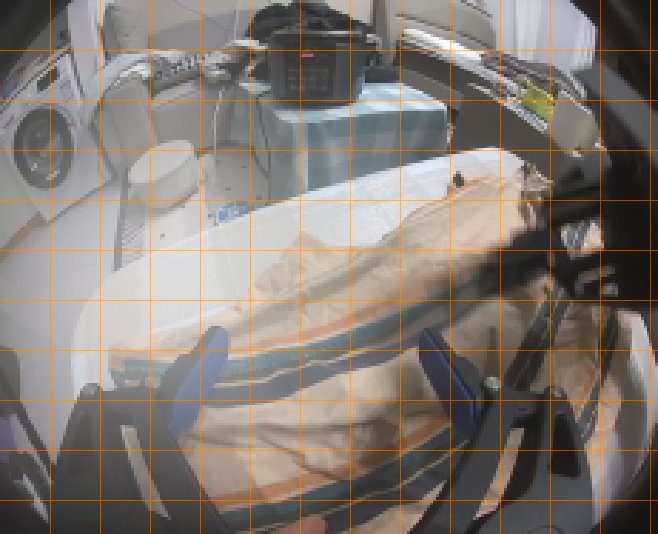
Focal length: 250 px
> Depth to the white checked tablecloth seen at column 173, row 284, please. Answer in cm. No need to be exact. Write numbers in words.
twenty centimetres
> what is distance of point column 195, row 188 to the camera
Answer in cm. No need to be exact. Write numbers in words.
one hundred four centimetres
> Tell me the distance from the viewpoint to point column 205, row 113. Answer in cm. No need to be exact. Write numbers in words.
one hundred two centimetres
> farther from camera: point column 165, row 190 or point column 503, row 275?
point column 165, row 190
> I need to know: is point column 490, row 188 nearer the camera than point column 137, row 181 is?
yes
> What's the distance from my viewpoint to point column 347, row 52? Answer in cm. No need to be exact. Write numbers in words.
fifty-three centimetres
